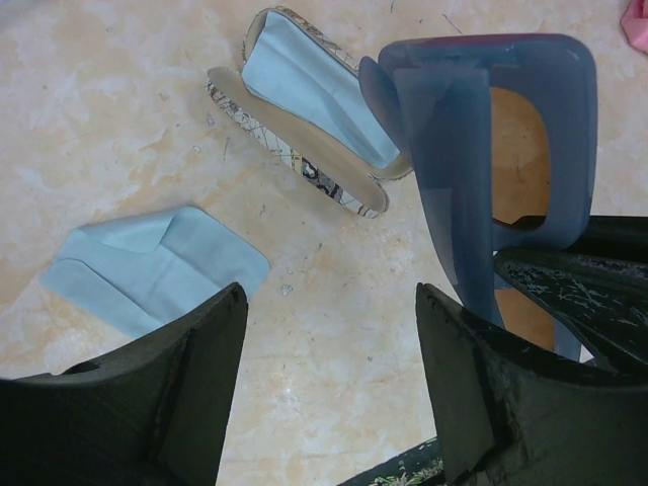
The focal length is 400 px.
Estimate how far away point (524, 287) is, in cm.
11.6
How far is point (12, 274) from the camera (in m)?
0.28
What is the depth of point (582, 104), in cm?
6.7
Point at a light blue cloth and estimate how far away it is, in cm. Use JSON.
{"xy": [140, 270], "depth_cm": 29.4}
